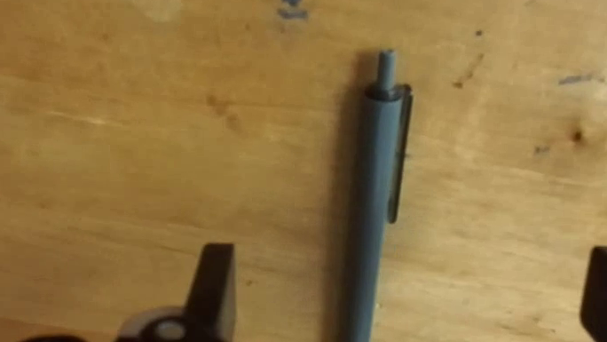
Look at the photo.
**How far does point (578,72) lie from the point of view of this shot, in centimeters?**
18.3 cm.

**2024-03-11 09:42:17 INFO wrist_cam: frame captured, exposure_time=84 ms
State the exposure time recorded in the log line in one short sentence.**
The recorded exposure time is 84 ms.

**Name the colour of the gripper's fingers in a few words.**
Black

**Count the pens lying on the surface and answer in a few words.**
One pen

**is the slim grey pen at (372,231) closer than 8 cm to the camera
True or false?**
False

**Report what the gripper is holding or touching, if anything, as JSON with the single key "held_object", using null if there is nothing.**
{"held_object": null}

